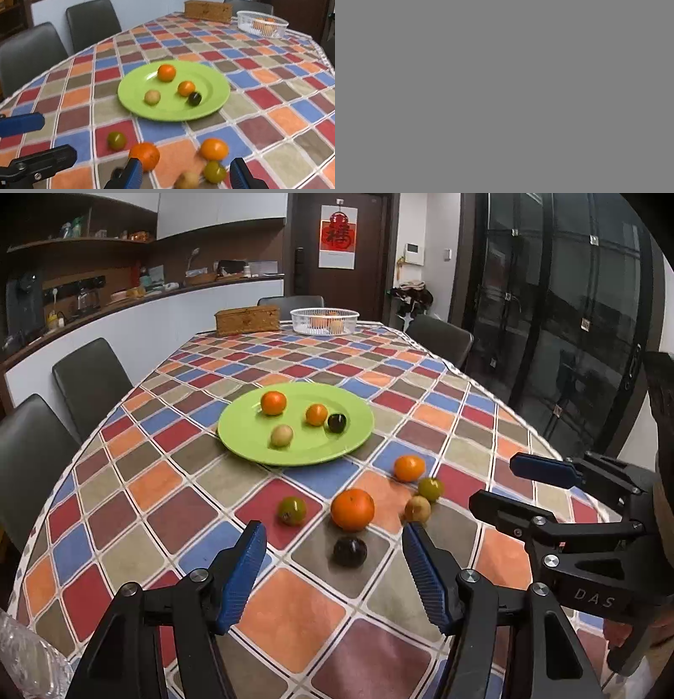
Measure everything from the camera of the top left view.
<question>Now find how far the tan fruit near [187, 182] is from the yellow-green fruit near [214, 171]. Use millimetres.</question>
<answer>approx 35 millimetres</answer>
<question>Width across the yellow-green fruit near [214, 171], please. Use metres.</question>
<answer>Somewhere near 0.028 metres.</answer>
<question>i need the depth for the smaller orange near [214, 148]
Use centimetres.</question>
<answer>Maybe 24.8 centimetres.</answer>
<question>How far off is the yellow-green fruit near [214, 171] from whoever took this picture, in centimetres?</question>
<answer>Roughly 22.2 centimetres.</answer>
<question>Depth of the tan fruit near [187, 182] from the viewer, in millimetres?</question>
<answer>Roughly 209 millimetres from the viewpoint.</answer>
